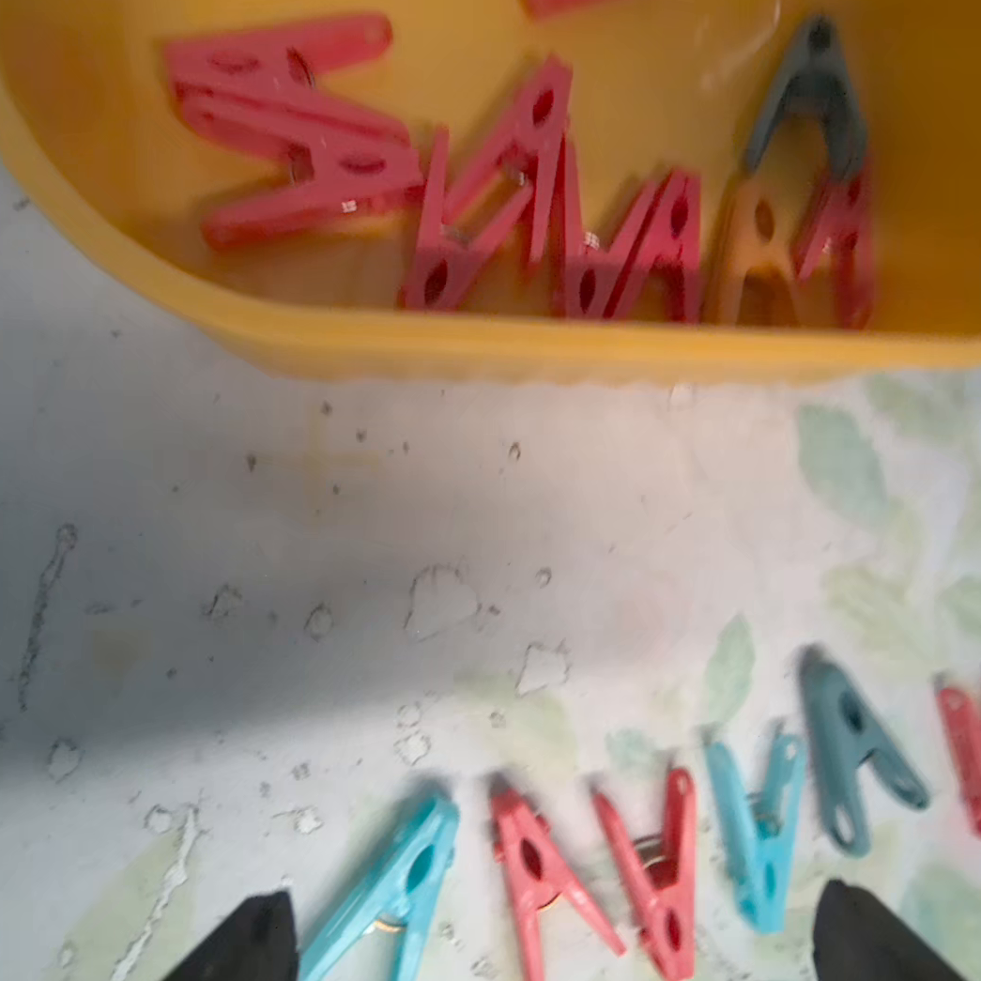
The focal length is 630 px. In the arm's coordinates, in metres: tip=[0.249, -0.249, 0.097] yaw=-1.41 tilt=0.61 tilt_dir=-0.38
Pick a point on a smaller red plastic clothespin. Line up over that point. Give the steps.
Smaller red plastic clothespin: pixel (539, 880)
Going straight down, the gripper lands at: (451, 747)
Offset right in the picture ≈ 0.023 m
Offset up in the picture ≈ -0.033 m
Picture right, in the arm's axes = (cos(yaw), sin(yaw)) = (cos(-1.41), sin(-1.41)) = (0.160, -0.987)
Picture up, in the arm's axes = (-sin(yaw), cos(yaw)) = (0.987, 0.160)
Move = offset right × picture right + offset up × picture up = 0.023 × (0.160, -0.987) + (-0.033) × (0.987, 0.160) = (-0.029, -0.028) m
Target = tip + move = (0.249, -0.249) + (-0.029, -0.028) = (0.220, -0.277) m
Length of the move = √((-0.029)² + (-0.028)²) = 0.040 m
Lined up before the move (within 0.02 m)? 0.040 ≥ 0.02, so no
